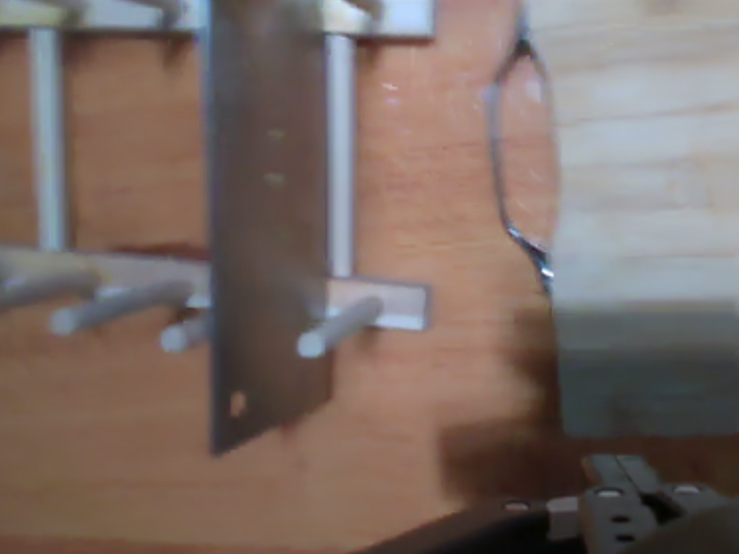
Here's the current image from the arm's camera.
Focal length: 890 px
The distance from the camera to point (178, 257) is 41.5 centimetres.
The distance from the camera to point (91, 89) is 41.5 centimetres.
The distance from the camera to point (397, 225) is 39.3 centimetres.
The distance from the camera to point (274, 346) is 34.8 centimetres.
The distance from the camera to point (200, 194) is 41.0 centimetres.
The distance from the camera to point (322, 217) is 38.0 centimetres.
